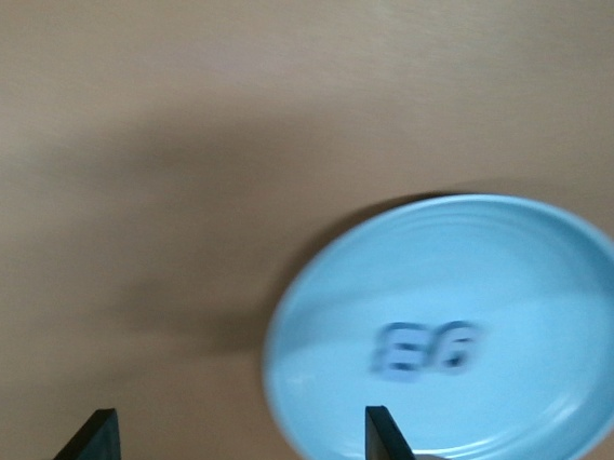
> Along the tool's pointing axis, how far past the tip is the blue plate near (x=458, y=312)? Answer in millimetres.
roughly 73 mm
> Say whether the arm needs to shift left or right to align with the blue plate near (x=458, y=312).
right
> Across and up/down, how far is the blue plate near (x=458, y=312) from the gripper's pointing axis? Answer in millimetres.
118 mm to the right and 22 mm up
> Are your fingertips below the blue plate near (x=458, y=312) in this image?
yes
